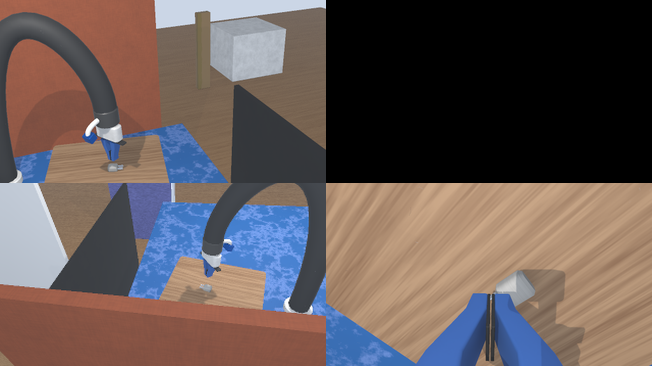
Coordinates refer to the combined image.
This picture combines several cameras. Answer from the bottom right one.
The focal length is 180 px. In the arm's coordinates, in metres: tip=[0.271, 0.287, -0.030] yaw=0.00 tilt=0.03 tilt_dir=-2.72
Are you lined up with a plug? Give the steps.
Plug: at (516, 287)
Spot straight below the gripper: (493, 273)
Error right in the image ≈ 0.020 m
Error up in the image ≈ -0.004 m
Image right, in the arm's axes = (cos(yaw), sin(yaw)) = (cos(0.00), sin(0.00)) = (1.000, 0.000)
Image up, in the arm's axes = (-sin(yaw), cos(yaw)) = (0.000, 1.000)
Move = error right × image right + error up × image up = 0.020 × (1.000, 0.000) + (-0.004) × (0.000, 1.000) = (0.020, -0.004) m
Target = tip + move = (0.271, 0.287) + (0.020, -0.004) = (0.291, 0.283) m
Distance to move = √(0.020² + (-0.004)²) = 0.02040 m
Lined up (within 0.02 m)? 0.02040 ≥ 0.02, so no
